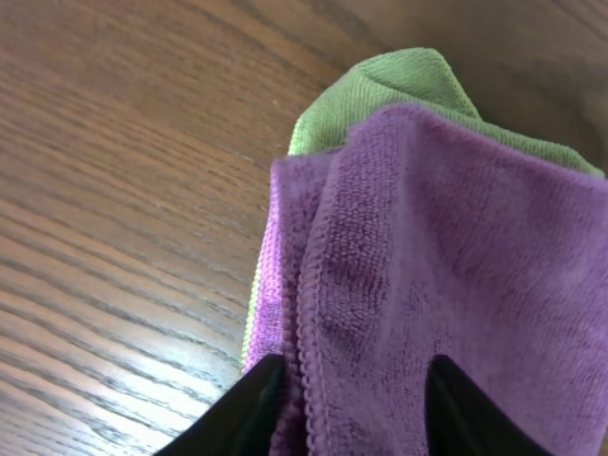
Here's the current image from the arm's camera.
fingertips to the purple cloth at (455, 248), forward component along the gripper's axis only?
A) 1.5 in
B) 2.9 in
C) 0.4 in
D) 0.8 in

B) 2.9 in

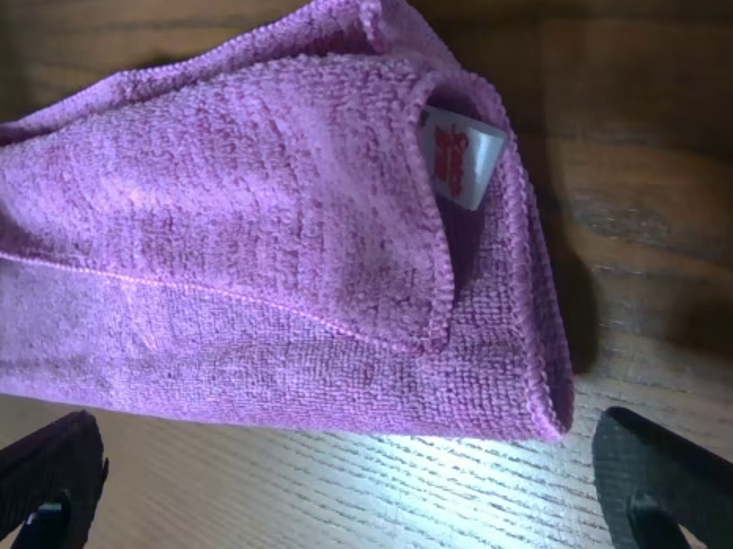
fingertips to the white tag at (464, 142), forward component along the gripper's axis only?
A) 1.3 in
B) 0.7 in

A) 1.3 in

